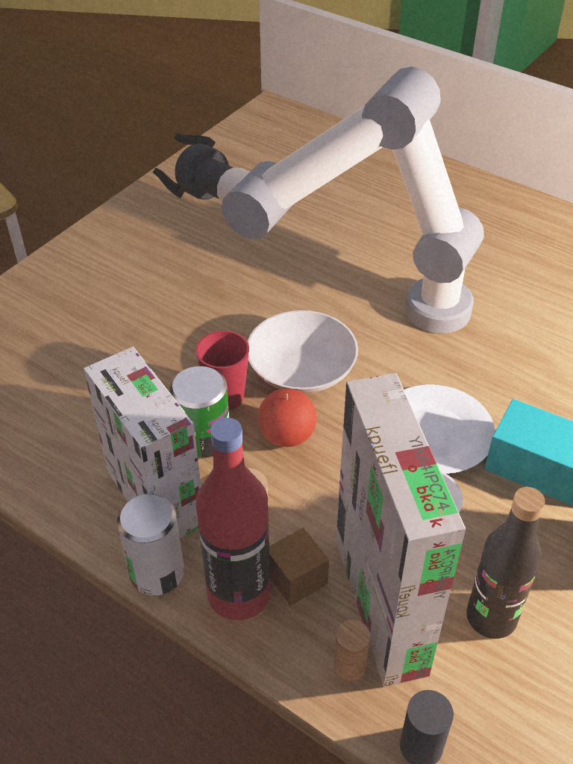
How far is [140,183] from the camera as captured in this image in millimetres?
1679

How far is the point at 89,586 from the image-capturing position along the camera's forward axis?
2079 mm

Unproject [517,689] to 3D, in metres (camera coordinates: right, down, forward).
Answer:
(0.256, 0.340, 1.016)

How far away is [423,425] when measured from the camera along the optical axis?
1.273 metres

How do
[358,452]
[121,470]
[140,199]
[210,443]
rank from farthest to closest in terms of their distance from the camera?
[140,199], [210,443], [121,470], [358,452]

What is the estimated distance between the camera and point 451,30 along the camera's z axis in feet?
11.965

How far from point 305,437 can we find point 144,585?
0.292 metres

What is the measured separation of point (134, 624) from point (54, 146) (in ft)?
6.446

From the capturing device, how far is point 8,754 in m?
1.819

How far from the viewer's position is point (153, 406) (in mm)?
1037

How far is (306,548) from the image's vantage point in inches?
42.45

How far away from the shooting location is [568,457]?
3.774 ft

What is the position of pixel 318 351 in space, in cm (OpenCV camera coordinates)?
(4.8, -4.6, 137.3)

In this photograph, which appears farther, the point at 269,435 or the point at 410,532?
the point at 269,435

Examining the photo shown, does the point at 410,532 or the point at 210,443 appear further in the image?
the point at 210,443

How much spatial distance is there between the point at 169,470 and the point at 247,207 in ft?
1.356

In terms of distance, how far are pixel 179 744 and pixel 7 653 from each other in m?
0.431
